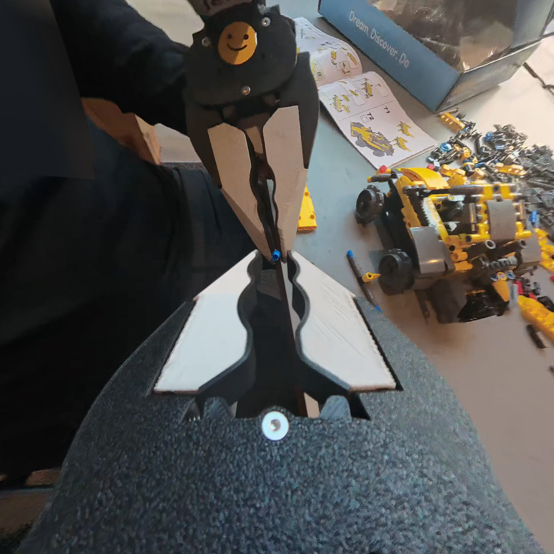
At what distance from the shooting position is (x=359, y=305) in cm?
9.3

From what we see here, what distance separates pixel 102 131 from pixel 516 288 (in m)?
0.49

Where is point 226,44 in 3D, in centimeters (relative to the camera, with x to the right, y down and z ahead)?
(-3.3, -15.2, 15.1)

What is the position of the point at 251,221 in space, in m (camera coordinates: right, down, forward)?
(-0.018, -0.038, 0.159)

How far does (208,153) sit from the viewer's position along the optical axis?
0.528ft

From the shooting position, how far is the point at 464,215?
0.19 m

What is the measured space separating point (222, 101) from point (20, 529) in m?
0.34

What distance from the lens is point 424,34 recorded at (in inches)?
14.28

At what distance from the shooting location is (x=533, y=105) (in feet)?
1.41

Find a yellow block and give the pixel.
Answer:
[307, 213]

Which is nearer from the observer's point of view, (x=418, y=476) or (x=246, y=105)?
(x=418, y=476)

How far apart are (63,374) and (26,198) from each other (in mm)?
167

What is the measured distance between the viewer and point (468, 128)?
0.37 m

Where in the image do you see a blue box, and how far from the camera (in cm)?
(404, 60), 37.4 cm

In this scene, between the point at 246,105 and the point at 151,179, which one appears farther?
the point at 151,179

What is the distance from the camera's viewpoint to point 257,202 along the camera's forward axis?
160mm

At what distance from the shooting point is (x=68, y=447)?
1.038ft

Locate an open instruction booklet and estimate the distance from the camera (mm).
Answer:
(374, 120), 348 mm

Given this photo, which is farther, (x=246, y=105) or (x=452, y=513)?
(x=246, y=105)

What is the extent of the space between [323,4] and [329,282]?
613 mm
